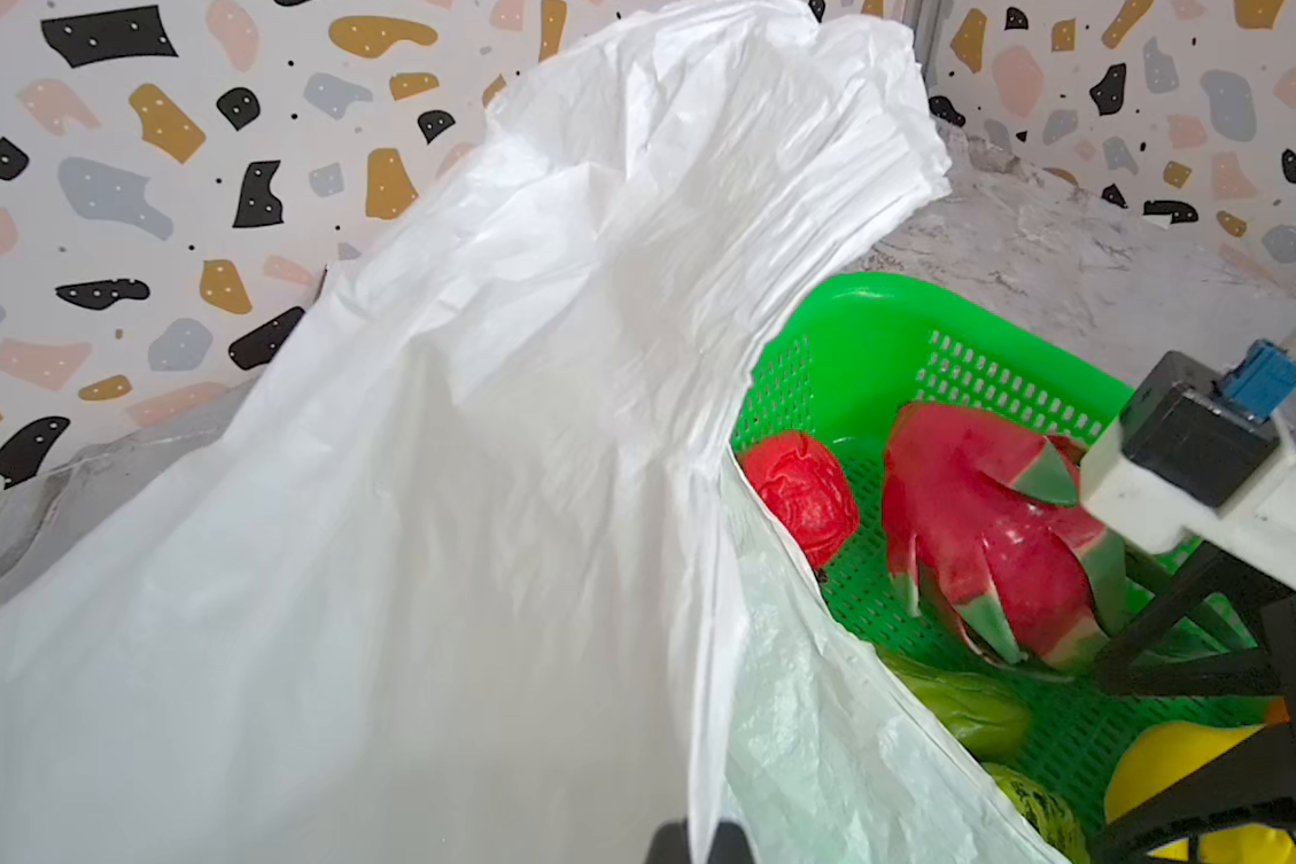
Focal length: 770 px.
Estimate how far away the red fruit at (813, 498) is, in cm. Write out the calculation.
Real size ≈ 6.1 cm
Edge pixels: (767, 438), (845, 540)
Apparent size = √((845 - 767)² + (540 - 438)²) = 128 px
Depth = focal length × real size / apparent size = 770 × 6.1 / 128 = 36.7 cm
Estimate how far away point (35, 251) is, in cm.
42.4
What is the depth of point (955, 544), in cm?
34.3
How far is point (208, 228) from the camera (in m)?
0.47
